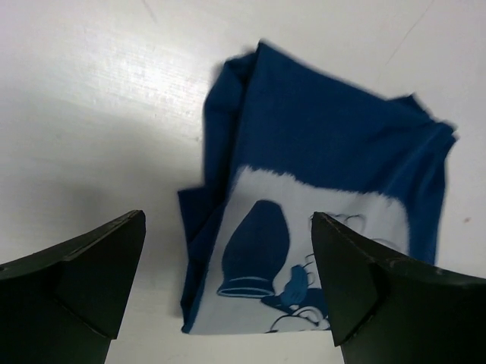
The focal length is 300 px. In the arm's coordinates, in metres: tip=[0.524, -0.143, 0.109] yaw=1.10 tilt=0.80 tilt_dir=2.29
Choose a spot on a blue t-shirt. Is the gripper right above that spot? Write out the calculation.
Blue t-shirt: at (319, 150)
Spot straight below the gripper: (192, 190)
Offset right in the picture ≈ 0.096 m
Offset up in the picture ≈ 0.030 m
Picture right, in the arm's axes = (cos(yaw), sin(yaw)) = (cos(1.10), sin(1.10)) = (0.454, 0.891)
Picture up, in the arm's axes = (-sin(yaw), cos(yaw)) = (-0.891, 0.454)
Move = offset right × picture right + offset up × picture up = 0.096 × (0.454, 0.891) + 0.030 × (-0.891, 0.454) = (0.017, 0.099) m
Goal = tip + move = (0.524, -0.143) + (0.017, 0.099) = (0.541, -0.044) m
Distance to move = √(0.017² + 0.099²) = 0.100 m
Lined up (within 0.02 m)? 0.100 ≥ 0.02, so no
